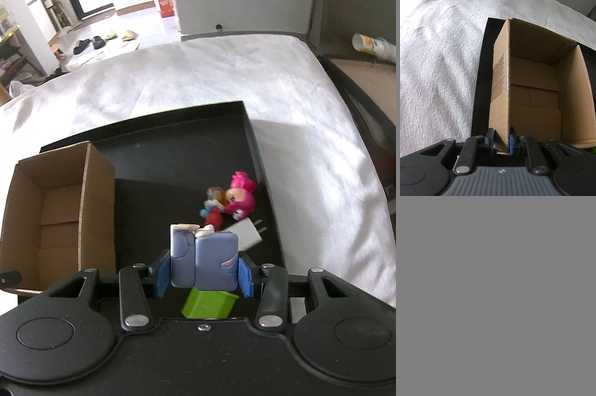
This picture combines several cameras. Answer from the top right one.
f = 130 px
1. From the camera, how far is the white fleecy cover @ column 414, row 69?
24.0 cm.
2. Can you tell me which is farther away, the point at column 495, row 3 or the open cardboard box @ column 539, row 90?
The point at column 495, row 3.
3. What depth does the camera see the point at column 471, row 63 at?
26.4 cm.
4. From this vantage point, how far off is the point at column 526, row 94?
24.1 cm.
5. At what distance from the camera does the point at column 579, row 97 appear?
19.9 cm.
